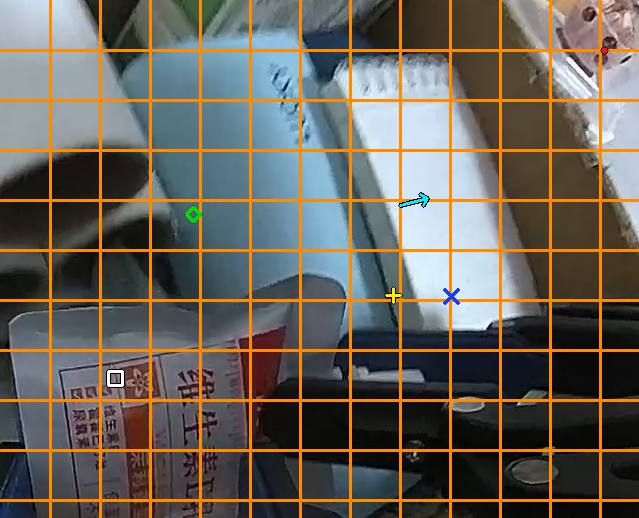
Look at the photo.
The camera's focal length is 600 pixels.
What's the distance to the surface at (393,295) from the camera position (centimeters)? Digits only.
19.4
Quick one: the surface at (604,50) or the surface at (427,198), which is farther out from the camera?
surface at (604,50)
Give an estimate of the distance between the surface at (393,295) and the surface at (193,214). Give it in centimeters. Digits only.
6.9
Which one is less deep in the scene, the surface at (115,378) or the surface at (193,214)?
surface at (115,378)
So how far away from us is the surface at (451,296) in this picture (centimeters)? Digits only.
20.0
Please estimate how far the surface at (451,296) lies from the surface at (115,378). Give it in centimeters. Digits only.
12.0
